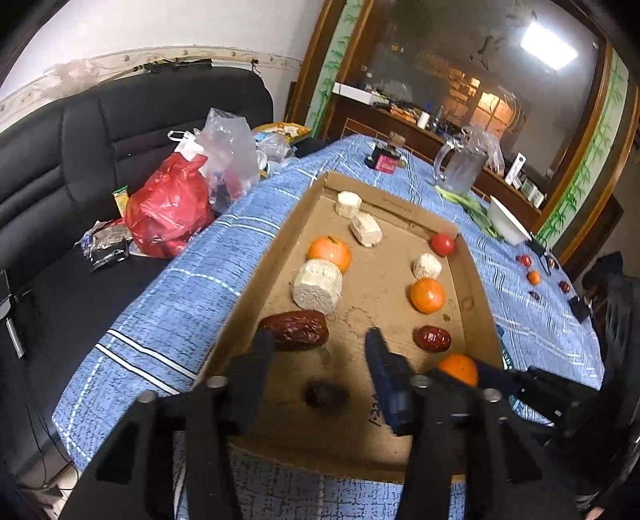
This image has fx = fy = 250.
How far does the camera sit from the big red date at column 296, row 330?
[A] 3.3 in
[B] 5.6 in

B

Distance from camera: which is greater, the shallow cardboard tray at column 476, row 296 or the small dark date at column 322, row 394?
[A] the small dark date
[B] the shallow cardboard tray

B

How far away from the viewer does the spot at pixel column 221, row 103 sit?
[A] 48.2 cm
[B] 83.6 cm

B

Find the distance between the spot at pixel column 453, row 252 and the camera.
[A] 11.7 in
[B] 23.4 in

A

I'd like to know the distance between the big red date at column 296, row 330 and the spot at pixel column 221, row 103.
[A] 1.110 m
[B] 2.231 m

A

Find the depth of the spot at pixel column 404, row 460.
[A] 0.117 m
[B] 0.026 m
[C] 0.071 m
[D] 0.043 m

A

